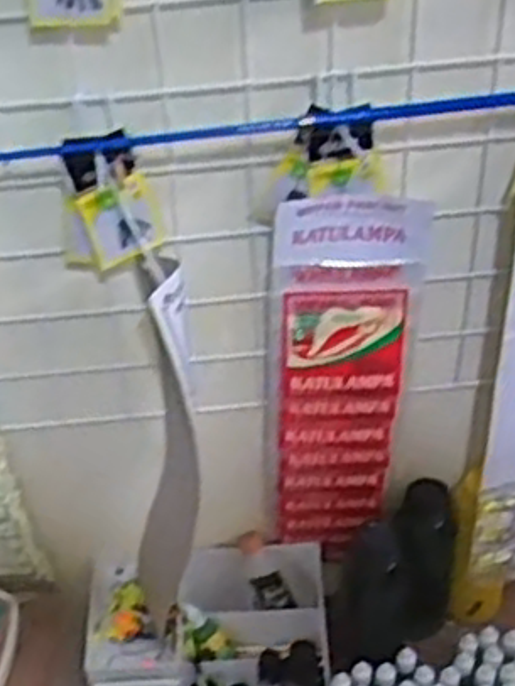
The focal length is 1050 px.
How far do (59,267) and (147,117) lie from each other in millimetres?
136

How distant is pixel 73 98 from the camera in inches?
29.27

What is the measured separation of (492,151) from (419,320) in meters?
0.15

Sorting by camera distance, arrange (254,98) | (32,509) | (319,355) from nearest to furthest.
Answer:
1. (254,98)
2. (319,355)
3. (32,509)

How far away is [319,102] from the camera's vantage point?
2.504ft

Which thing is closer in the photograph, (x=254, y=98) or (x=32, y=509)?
(x=254, y=98)

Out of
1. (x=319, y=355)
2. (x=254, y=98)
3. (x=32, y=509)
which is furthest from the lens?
(x=32, y=509)

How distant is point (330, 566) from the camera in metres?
1.06

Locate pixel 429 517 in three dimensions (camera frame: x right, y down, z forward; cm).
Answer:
(16.1, 16.5, 98.2)

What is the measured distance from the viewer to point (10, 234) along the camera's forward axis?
0.79 metres

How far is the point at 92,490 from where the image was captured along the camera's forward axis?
3.156 ft

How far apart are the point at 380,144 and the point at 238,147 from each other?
0.333 ft

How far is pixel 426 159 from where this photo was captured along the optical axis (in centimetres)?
79.8

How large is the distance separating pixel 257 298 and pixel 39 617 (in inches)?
15.81

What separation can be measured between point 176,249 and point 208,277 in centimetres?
3.4

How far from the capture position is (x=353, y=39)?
0.73m

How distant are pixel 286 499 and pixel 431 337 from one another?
208 millimetres

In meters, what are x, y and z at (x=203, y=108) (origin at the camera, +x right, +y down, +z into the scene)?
(-0.038, -0.158, 0.760)

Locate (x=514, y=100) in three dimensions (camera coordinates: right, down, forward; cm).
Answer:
(17.0, -15.8, 74.0)

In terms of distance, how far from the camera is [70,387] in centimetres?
88.7

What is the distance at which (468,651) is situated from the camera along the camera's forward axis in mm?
980

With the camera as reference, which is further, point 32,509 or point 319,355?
point 32,509

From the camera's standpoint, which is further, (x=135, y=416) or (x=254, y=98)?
(x=135, y=416)
